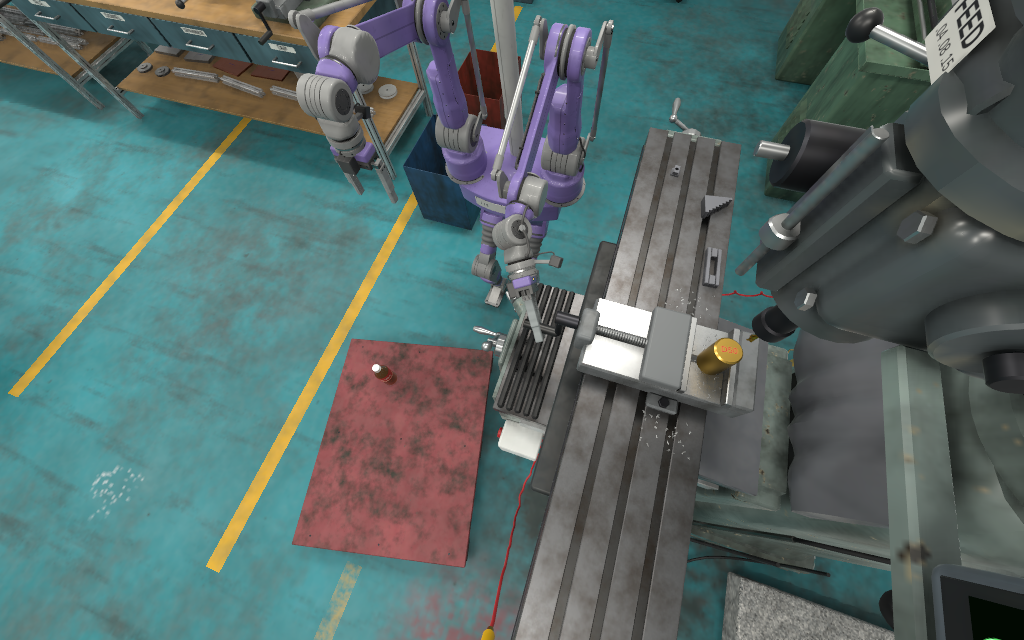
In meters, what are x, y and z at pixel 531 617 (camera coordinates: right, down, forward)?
(0.033, 0.499, 0.620)

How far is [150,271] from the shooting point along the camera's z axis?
7.295 feet

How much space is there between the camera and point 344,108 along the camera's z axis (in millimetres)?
660

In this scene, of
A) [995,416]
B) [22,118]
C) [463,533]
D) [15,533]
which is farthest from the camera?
[22,118]

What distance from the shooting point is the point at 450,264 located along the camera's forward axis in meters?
2.16

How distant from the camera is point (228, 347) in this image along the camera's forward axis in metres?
2.01

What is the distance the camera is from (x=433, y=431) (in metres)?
1.66

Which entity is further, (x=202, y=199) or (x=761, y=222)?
(x=202, y=199)

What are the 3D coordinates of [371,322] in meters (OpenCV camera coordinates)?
(-0.771, 0.014, 2.030)

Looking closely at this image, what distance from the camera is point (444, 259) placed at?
2.17 meters

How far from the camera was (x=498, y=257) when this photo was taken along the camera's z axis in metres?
2.16

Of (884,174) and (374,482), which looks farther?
(374,482)

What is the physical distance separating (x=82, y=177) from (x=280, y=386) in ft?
7.58

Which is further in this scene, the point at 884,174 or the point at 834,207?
the point at 834,207

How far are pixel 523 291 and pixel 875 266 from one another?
56.2 cm

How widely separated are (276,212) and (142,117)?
157.5 cm

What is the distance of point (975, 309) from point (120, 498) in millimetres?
2741

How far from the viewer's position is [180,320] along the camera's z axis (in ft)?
6.83

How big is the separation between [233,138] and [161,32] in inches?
30.61

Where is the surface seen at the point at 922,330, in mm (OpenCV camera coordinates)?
(363, 9, 327)

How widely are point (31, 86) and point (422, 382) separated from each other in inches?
167.78

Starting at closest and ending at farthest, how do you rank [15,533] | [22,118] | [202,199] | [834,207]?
[834,207], [15,533], [202,199], [22,118]

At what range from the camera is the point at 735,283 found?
2033 millimetres
